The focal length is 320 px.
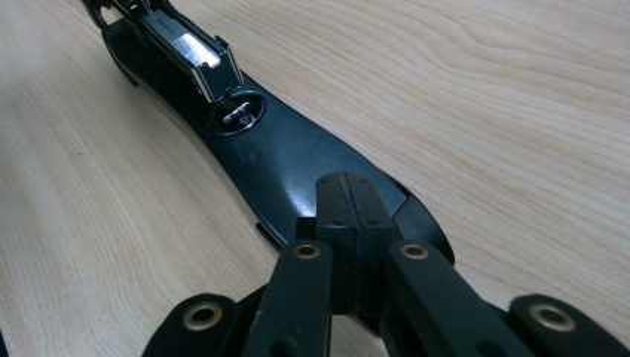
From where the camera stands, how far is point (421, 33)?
18.8 centimetres

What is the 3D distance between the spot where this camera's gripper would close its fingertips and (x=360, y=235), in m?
0.041

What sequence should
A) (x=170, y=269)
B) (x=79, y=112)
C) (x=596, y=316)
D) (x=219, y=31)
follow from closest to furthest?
(x=596, y=316)
(x=170, y=269)
(x=79, y=112)
(x=219, y=31)

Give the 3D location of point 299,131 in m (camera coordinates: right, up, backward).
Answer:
(-0.007, 0.020, -0.141)

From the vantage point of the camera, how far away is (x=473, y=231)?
12.2 cm

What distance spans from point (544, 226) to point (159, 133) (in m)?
0.181

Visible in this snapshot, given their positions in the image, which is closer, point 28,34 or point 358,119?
point 358,119

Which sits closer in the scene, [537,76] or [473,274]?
[473,274]

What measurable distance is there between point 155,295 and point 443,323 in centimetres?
11.4

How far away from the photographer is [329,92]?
0.172 m

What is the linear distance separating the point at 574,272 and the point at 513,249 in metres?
0.019

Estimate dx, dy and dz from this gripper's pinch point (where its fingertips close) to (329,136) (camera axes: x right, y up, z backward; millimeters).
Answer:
(-3, 23, -18)

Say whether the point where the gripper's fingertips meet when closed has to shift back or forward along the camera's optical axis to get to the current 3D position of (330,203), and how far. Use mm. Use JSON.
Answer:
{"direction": "back", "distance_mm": 30}

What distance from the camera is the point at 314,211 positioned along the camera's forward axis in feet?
0.346

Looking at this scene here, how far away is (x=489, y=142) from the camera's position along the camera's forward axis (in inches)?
5.58

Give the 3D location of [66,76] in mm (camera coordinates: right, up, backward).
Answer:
(-165, 67, -213)

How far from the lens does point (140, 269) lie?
132 millimetres

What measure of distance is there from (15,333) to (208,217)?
3.26 inches

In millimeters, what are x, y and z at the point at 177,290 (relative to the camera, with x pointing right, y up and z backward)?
(-53, -44, -125)

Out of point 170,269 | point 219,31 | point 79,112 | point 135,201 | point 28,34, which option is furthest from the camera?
point 28,34

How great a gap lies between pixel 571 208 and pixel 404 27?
13.1 centimetres

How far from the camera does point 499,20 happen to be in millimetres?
185

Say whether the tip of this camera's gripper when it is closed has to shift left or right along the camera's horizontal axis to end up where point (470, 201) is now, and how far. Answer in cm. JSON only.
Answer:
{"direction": "right", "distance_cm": 5.3}

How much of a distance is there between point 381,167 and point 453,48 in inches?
3.50

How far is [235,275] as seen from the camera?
0.125 meters

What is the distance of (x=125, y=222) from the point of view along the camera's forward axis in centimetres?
14.5

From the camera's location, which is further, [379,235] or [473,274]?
[473,274]
